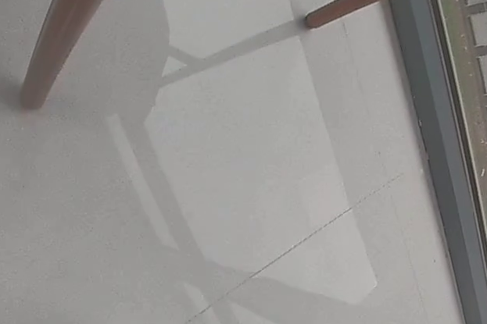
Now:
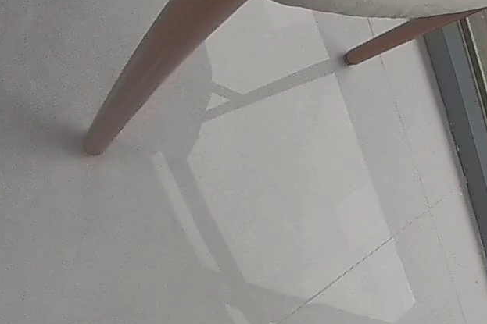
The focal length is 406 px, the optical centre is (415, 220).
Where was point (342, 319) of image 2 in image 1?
[294, 295]
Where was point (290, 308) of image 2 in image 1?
[238, 281]
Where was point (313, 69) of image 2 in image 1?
[273, 32]
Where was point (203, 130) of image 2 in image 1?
[151, 89]
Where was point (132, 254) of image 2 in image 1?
[70, 217]
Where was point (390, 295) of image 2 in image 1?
[345, 272]
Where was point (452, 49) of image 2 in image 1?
[419, 20]
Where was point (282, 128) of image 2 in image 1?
[236, 91]
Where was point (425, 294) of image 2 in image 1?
[382, 272]
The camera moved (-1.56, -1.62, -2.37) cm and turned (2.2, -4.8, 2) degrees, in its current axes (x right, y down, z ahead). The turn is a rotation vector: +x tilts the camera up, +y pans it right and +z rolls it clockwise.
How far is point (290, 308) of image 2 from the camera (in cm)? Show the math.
Same point in image 1: (238, 281)
Lens distortion: too large to triangulate
Depth by eye ≈ 59.4 cm
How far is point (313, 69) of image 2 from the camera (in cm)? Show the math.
Same point in image 1: (273, 32)
Lens distortion: too large to triangulate
Depth by eye ≈ 61.4 cm
